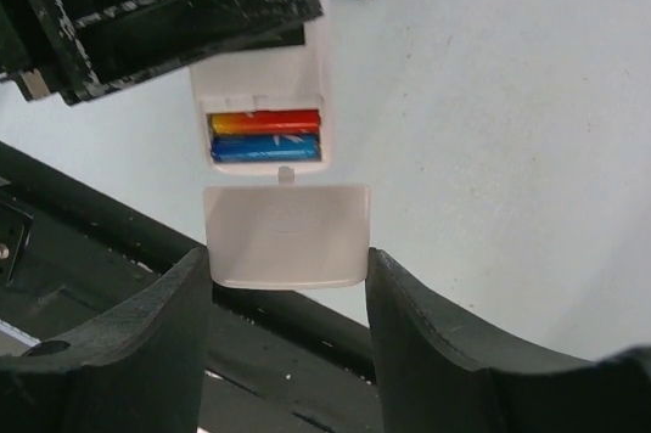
**would the battery lid at (284,236) be more than 21 mm across
a) No
b) Yes**
b

**Determine the length of the battery lid at (284,236).
a) 20 mm
b) 31 mm
c) 48 mm
d) 13 mm**
c

**The red battery at (306,121) is how far from the camera?
a) 87 mm
b) 21 mm
c) 42 mm
d) 179 mm**
d

**Camera distance of the battery lid at (284,236)?
a) 142 mm
b) 259 mm**
a

